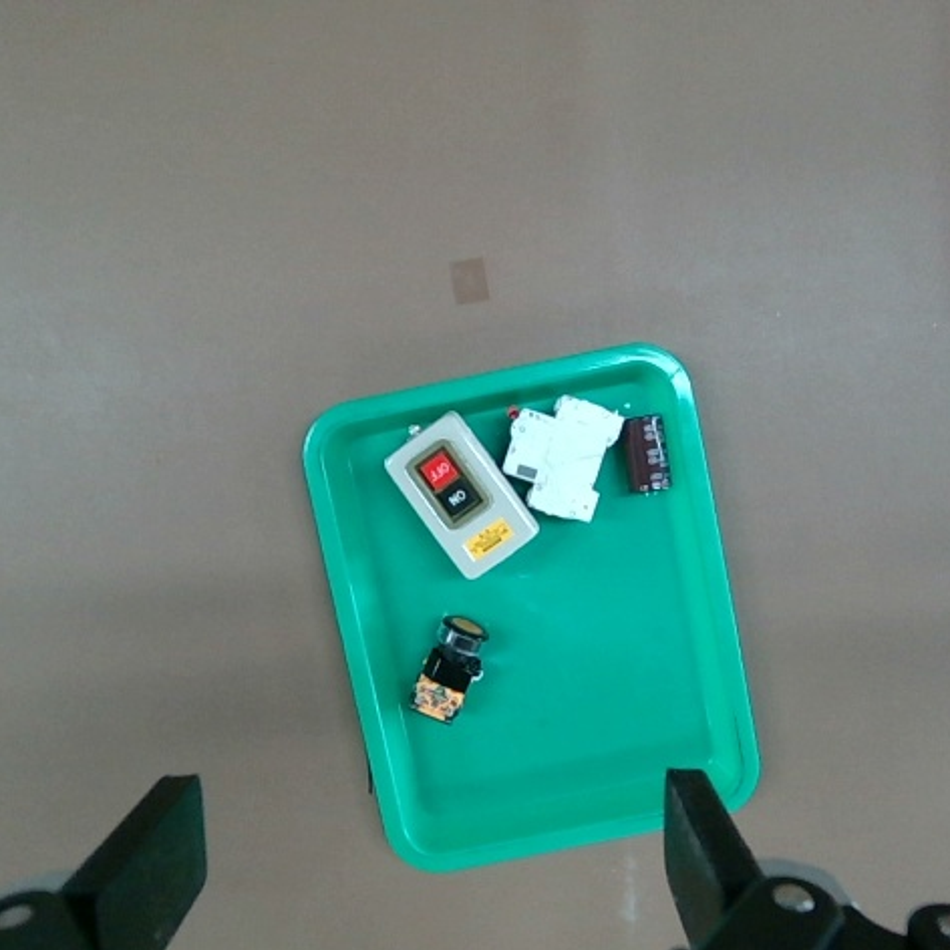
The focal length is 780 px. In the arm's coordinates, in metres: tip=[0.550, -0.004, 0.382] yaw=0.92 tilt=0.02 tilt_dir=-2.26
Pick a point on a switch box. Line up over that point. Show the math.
Switch box: pixel (459, 504)
Where the gripper would land: (480, 543)
Offset right in the image ~ -0.012 m
Offset up in the image ~ 0.025 m
Image right, in the arm's axes = (cos(yaw), sin(yaw)) = (cos(0.92), sin(0.92)) = (0.606, 0.796)
Image up, in the arm's axes = (-sin(yaw), cos(yaw)) = (-0.796, 0.606)
Move = offset right * image right + offset up * image up = -0.012 * (0.606, 0.796) + 0.025 * (-0.796, 0.606) = (-0.027, 0.006) m
Goal = tip + move = (0.550, -0.004) + (-0.027, 0.006) = (0.523, 0.002) m
Length of the move = sqrt((-0.027)**2 + 0.006**2) = 0.028 m
Lined up to begin with (within 0.02 m)? 0.028 >= 0.02, so no
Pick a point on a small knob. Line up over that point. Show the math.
Small knob: pixel (451, 671)
Where the gripper would land: (480, 543)
Offset right in the image ~ -0.022 m
Offset up in the image ~ -0.091 m
Image right, in the arm's axes = (cos(yaw), sin(yaw)) = (cos(0.92), sin(0.92)) = (0.606, 0.796)
Image up, in the arm's axes = (-sin(yaw), cos(yaw)) = (-0.796, 0.606)
Move = offset right * image right + offset up * image up = -0.022 * (0.606, 0.796) + (-0.091) * (-0.796, 0.606) = (0.059, -0.073) m
Goal = tip + move = (0.550, -0.004) + (0.059, -0.073) = (0.609, -0.077) m
Length of the move = sqrt(0.059**2 + (-0.073)**2) = 0.094 m
Lined up to begin with (within 0.02 m)? 0.094 >= 0.02, so no
